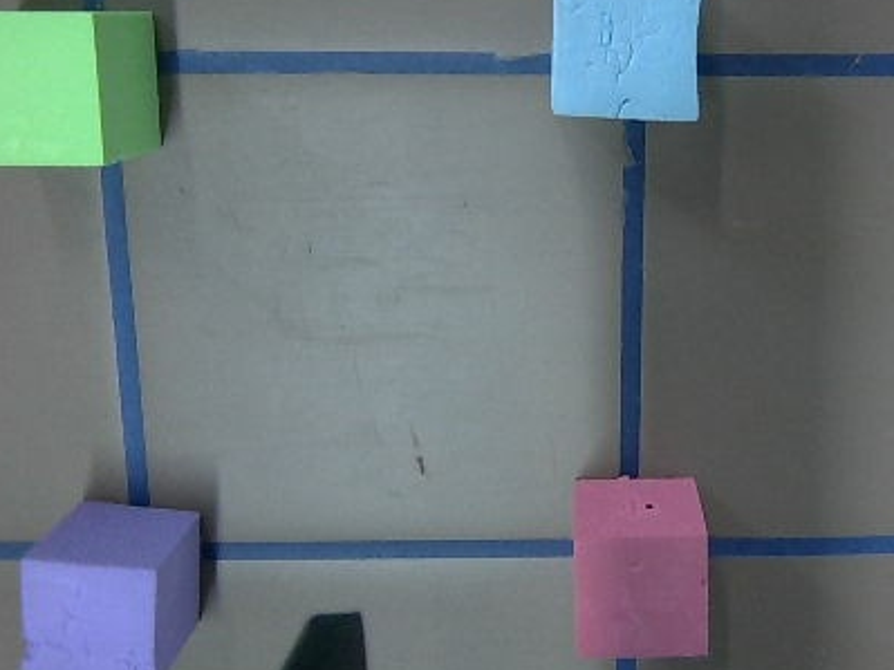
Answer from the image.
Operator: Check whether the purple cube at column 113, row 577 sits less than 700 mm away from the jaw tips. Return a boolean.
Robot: true
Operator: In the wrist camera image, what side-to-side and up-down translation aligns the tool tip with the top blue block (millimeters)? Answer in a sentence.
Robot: Move the gripper 2 mm to the left and 122 mm up.
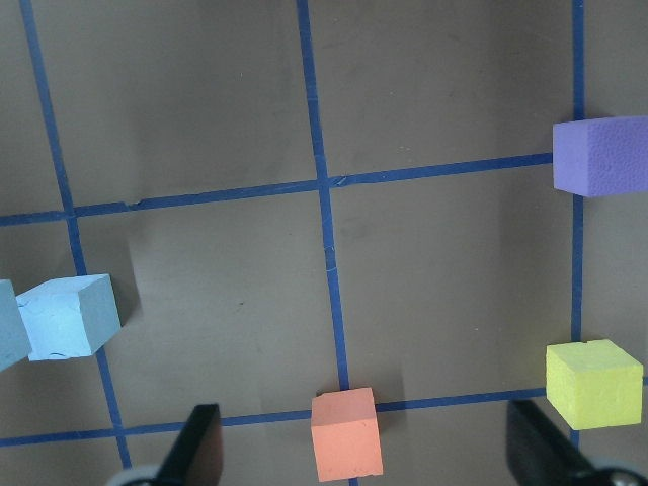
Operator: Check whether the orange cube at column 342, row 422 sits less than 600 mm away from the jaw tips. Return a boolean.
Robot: true
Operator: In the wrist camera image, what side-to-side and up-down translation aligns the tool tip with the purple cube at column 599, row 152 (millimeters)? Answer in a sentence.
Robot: Move the gripper 203 mm to the right and 105 mm up.
